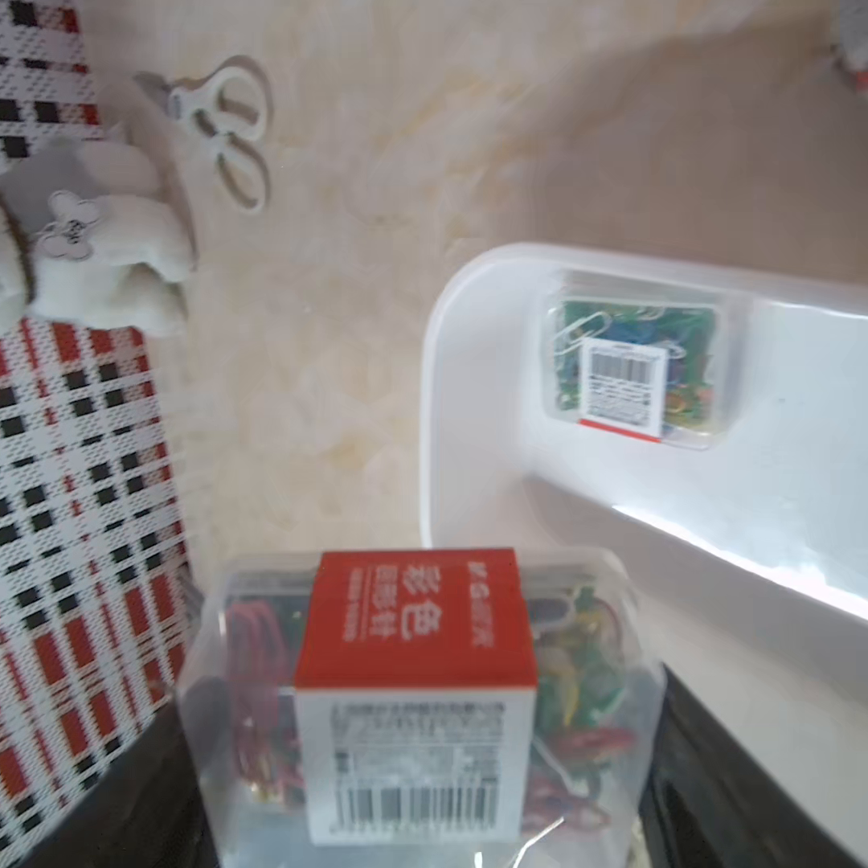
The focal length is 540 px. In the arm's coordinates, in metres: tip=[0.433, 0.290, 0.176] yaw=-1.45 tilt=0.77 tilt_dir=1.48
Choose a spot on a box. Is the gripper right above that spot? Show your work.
Box: at (443, 758)
Going straight down, the gripper lands at: (427, 712)
Error right in the picture ≈ 0.016 m
Error up in the picture ≈ 0.015 m, ignoring height (the point only appears below the landing spot because of the viewpoint)
Picture right, in the arm's axes = (cos(yaw), sin(yaw)) = (cos(-1.45), sin(-1.45)) = (0.121, -0.993)
Picture up, in the arm's axes = (-sin(yaw), cos(yaw)) = (0.993, 0.121)
Move = error right × picture right + error up × picture up = 0.016 × (0.121, -0.993) + 0.015 × (0.993, 0.121) = (0.017, -0.014) m
New position = tip + move = (0.433, 0.290) + (0.017, -0.014) = (0.450, 0.276) m
Length of the move = √(0.017² + (-0.014)²) = 0.022 m
Lined up (within 0.02 m)? 0.022 ≥ 0.02, so no
